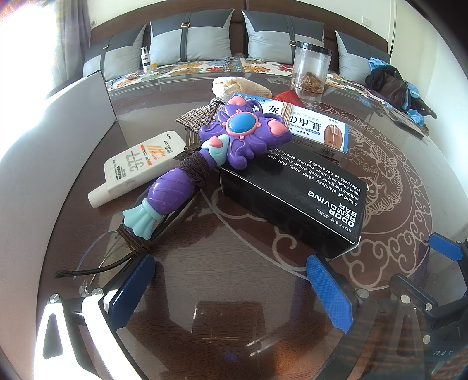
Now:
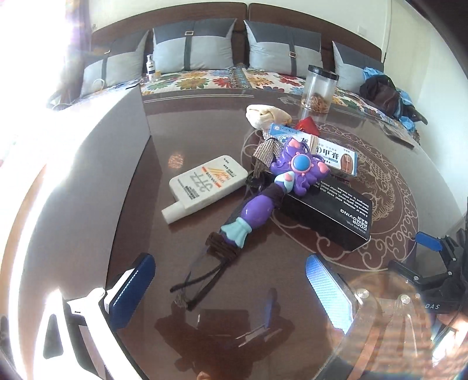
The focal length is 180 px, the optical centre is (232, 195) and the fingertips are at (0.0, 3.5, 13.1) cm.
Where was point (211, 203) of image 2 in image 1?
[140, 184]
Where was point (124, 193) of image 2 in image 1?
[73, 179]
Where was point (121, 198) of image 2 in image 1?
[68, 183]
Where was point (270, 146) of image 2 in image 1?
[210, 110]
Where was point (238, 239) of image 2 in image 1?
[137, 226]
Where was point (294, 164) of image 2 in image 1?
[230, 124]
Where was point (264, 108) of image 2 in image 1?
[229, 79]
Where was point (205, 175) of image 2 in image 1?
[141, 153]
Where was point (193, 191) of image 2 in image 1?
[122, 172]
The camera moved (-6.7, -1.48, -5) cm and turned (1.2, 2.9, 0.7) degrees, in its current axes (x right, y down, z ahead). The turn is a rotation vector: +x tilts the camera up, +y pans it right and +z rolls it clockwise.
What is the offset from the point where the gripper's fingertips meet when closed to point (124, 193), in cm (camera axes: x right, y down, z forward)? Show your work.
Match in image 1: (73, 179)
Lens distortion: too large to triangulate
Estimated depth ≈ 19.1 cm
Right of the camera ≈ -13.2 cm
Down from the camera ≈ -0.2 cm
Offset = (right, down, depth) - fingertips = (-13.2, -0.2, 19.1) - (0.0, 3.5, 13.1) = (-13.2, -3.7, 6.0) cm
Would closing now pinch that exact spot? no
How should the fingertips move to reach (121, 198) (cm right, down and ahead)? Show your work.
Match in image 1: (68, 183)
Lens distortion: too large to triangulate
Estimated depth ≈ 18.1 cm
Right of the camera ≈ -13.0 cm
Down from the camera ≈ 0.3 cm
Offset = (right, down, depth) - fingertips = (-13.0, 0.3, 18.1) - (0.0, 3.5, 13.1) = (-13.0, -3.2, 5.0) cm
Would closing now pinch that exact spot? no
